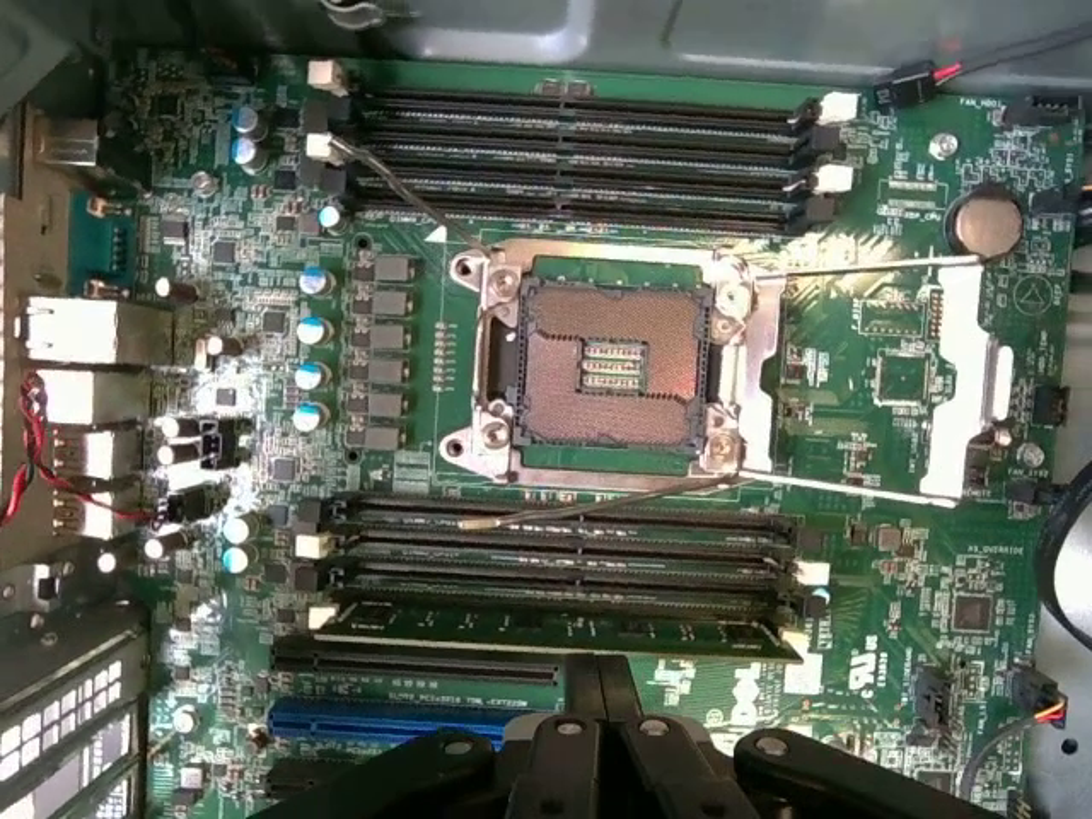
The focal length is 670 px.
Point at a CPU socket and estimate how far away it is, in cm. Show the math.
Position in the image: (645, 367)
Endpoints: (476, 358), (760, 376)
Span in pixels = sqrt((760 - 476)^2 + (376 - 358)^2) = 285 px
Physical span ≈ 8.6 cm
Depth = focal length * physical span / span in pixels = 670 * 8.6 / 285 = 20.2 cm
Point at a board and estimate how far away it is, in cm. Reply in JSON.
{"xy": [905, 562], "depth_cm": 21.4}
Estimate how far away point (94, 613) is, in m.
0.208
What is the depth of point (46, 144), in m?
0.182
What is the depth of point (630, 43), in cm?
19.4
